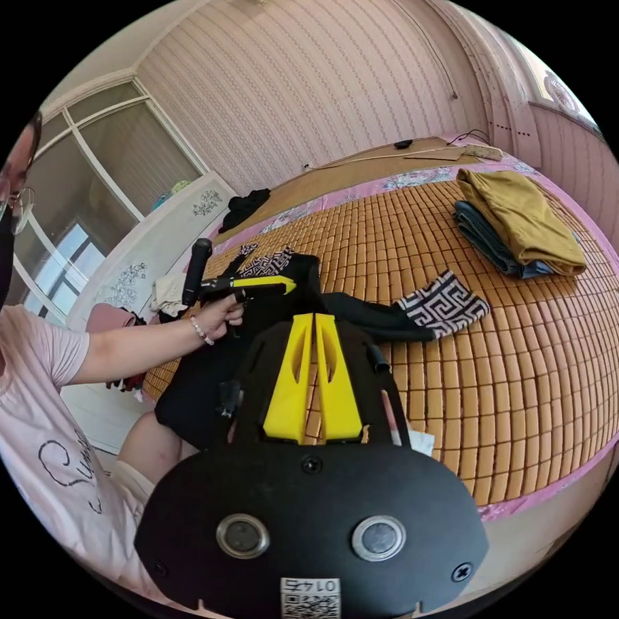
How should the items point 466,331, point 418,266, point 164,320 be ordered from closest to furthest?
point 466,331, point 418,266, point 164,320

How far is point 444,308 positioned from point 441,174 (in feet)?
2.179

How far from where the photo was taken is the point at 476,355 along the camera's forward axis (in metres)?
0.210

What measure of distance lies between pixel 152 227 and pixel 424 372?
178.1 centimetres

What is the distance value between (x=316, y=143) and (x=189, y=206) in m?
1.241

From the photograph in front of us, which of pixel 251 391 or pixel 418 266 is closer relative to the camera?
pixel 251 391

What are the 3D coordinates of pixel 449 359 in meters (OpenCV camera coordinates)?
(0.205, 0.072, 0.228)

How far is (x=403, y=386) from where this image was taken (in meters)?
0.240

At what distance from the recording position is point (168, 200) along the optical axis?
1.203m

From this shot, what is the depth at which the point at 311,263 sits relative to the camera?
495mm

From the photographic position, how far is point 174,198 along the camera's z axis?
1.242 meters

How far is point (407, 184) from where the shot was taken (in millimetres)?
591

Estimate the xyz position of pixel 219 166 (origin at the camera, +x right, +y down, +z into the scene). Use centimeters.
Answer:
(-95.1, -150.8, 155.4)

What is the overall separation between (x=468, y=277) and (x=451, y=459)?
1.004 ft

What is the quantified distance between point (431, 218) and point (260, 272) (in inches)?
21.39

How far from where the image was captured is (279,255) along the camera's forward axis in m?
0.625

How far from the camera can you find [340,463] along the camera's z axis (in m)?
0.043

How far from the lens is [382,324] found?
0.292 m

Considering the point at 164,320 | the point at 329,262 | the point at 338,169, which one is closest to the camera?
the point at 329,262

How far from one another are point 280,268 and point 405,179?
634 mm

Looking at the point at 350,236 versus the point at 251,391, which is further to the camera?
the point at 350,236

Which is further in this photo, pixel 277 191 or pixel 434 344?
pixel 277 191

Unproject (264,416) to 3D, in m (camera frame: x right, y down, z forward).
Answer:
(-0.016, 0.038, 0.061)
